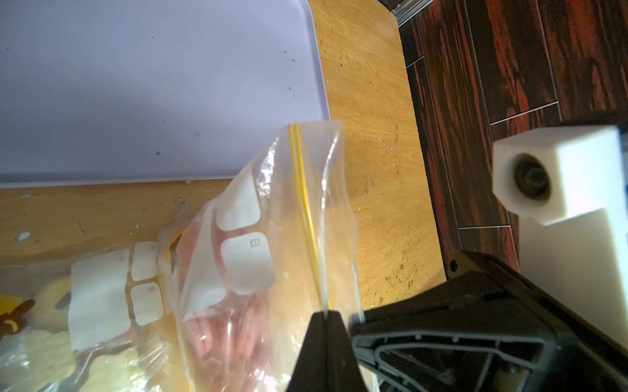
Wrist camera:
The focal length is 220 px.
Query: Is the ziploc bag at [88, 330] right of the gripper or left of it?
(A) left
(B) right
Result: (A) left
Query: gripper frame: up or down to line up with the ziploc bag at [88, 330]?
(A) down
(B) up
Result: (A) down
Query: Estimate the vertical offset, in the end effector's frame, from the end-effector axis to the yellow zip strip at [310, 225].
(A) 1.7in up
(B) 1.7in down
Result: (A) 1.7in up
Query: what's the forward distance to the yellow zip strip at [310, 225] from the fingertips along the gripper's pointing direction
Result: 0.2in.
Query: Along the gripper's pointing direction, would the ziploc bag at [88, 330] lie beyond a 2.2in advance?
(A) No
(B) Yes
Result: (A) No
